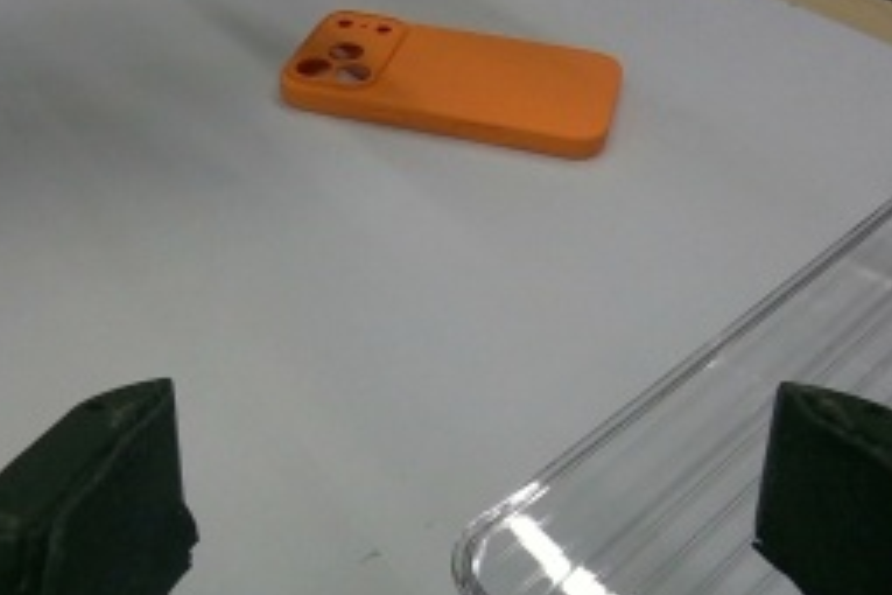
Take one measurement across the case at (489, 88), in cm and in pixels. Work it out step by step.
True size ≈ 14.9 cm
Edges: (295, 55), (615, 110)
Size in pixels = √((615 − 295)² + (110 − 55)²) = 325 px
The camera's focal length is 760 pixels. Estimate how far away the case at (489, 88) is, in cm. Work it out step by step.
Distance from the camera = focal length × true size / size in pixels = 760 × 14.9 / 325 = 34.8 cm
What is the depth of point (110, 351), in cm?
25.9
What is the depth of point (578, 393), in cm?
24.8
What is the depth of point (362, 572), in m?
0.21
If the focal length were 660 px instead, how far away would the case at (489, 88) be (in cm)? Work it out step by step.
Distance from the camera = focal length × true size / size in pixels = 660 × 14.9 / 325 = 30.3 cm
